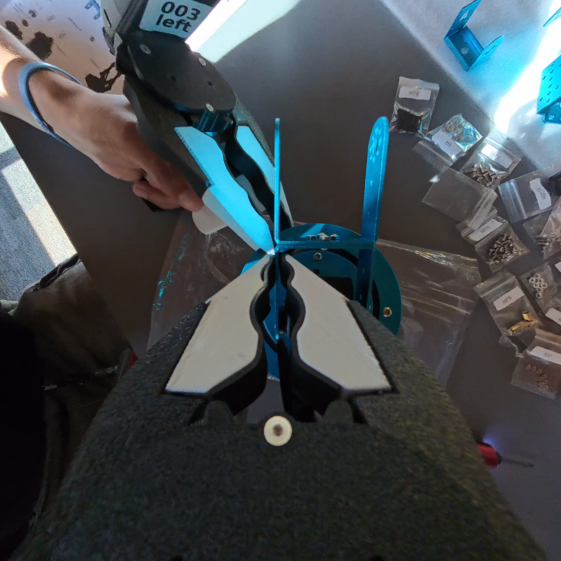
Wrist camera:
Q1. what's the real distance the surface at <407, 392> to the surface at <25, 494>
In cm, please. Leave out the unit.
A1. 53.3

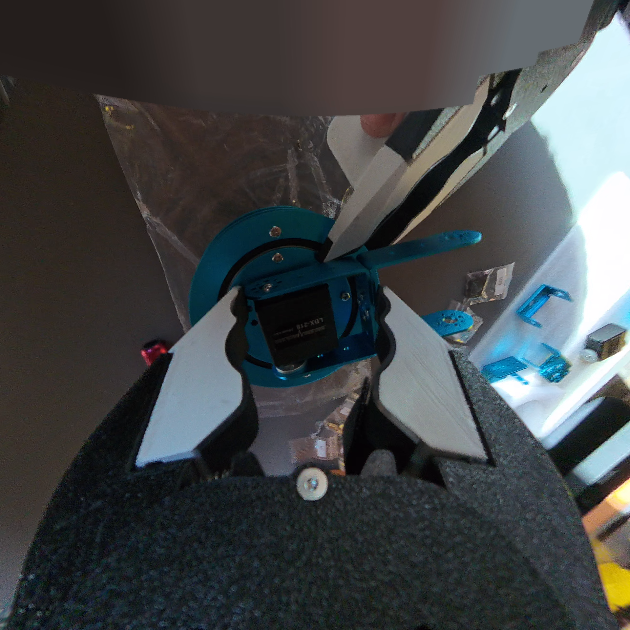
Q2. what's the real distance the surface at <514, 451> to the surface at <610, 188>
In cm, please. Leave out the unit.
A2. 37.9

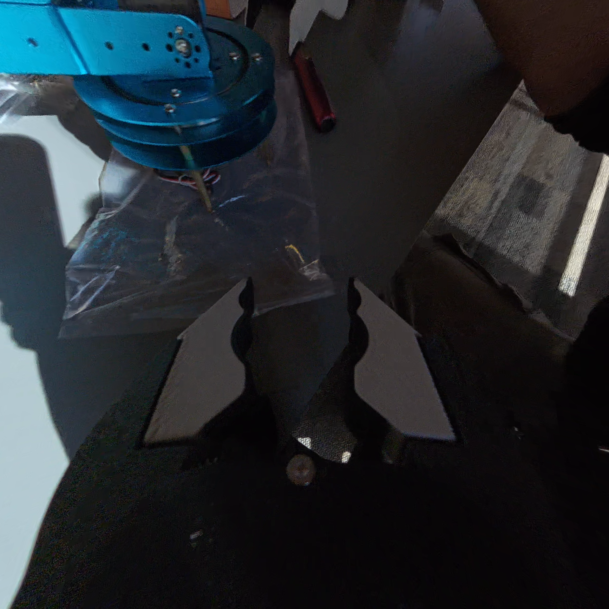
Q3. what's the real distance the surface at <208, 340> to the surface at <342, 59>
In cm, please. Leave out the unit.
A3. 38.3

